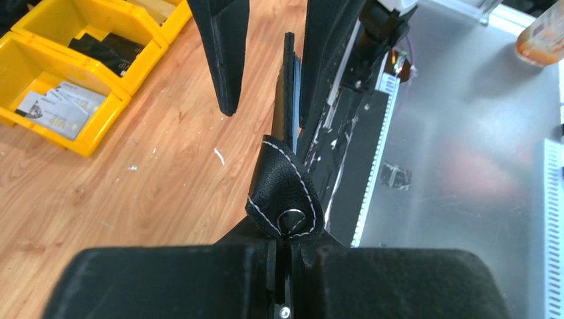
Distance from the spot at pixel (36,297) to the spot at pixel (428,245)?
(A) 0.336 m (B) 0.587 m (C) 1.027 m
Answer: (B)
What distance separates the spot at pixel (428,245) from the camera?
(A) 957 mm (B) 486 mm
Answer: (B)
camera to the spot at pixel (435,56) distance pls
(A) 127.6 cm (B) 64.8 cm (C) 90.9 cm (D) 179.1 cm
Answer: (B)
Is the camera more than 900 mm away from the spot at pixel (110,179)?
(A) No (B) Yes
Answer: (A)
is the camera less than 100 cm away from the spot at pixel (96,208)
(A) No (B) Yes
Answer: (B)
